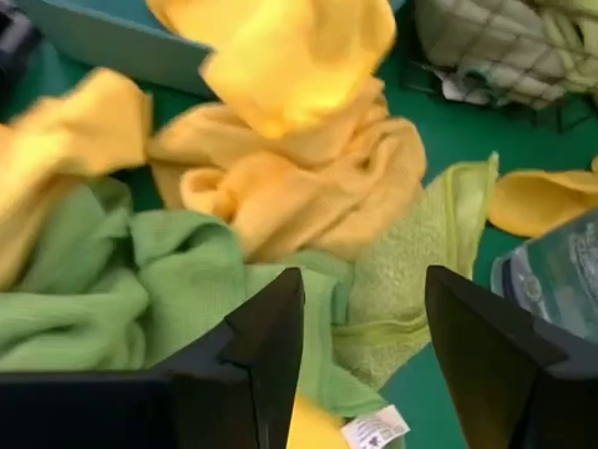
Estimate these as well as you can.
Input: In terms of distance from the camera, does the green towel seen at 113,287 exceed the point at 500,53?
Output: no
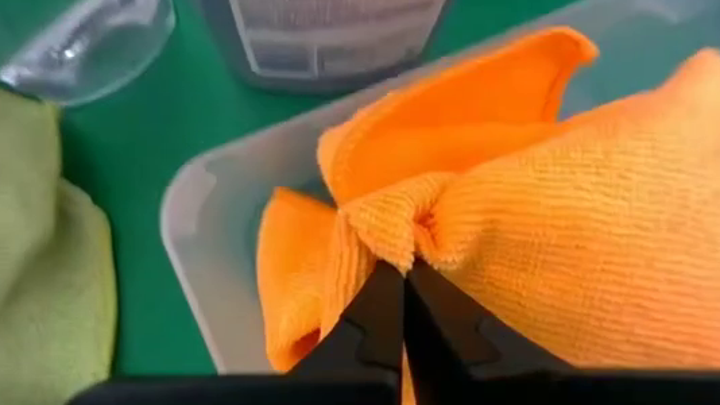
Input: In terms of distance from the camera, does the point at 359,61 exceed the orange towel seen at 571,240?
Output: yes
